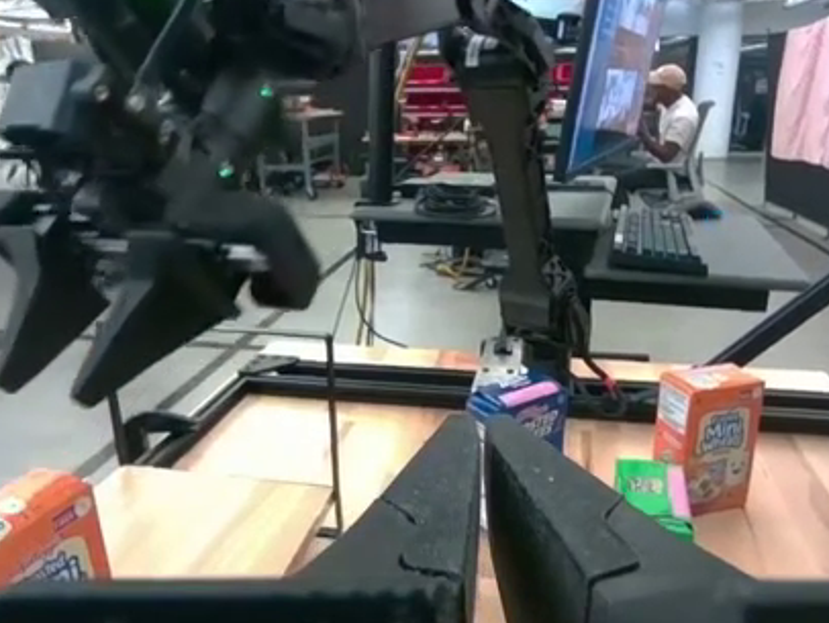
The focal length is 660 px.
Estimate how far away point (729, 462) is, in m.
0.560
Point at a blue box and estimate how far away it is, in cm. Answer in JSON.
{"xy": [529, 399], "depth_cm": 52.7}
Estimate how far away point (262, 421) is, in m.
0.743
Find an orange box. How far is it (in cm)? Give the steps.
Pixel: (711, 395)
Endpoints: (696, 514), (714, 366)
Span in the image = sqrt((714 - 696)**2 + (514 - 366)**2) = 149 px
True span ~ 13.0 cm
Distance = focal length * true span / span in the image = 660 * 13.0 / 149 = 57.6 cm
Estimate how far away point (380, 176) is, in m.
1.225
